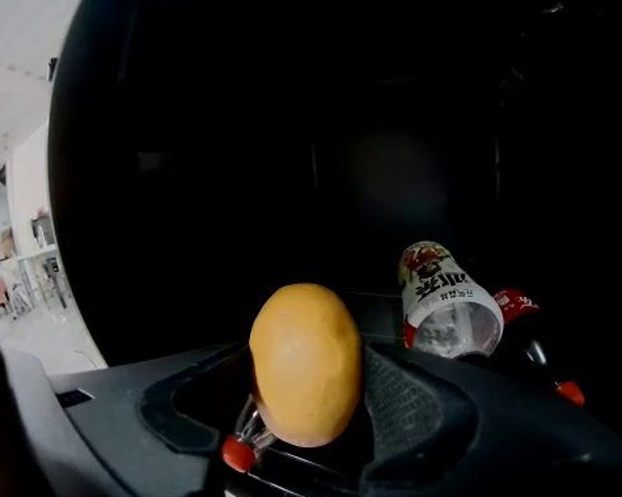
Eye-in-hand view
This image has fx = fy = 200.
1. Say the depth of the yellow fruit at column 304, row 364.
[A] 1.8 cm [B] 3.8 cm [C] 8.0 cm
C
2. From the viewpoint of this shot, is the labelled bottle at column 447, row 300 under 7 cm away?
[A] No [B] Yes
A
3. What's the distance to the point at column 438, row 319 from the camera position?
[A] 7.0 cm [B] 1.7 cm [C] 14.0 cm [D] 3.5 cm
C
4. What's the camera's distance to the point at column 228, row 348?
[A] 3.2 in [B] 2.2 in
A
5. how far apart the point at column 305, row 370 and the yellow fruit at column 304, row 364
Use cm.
0.3 cm
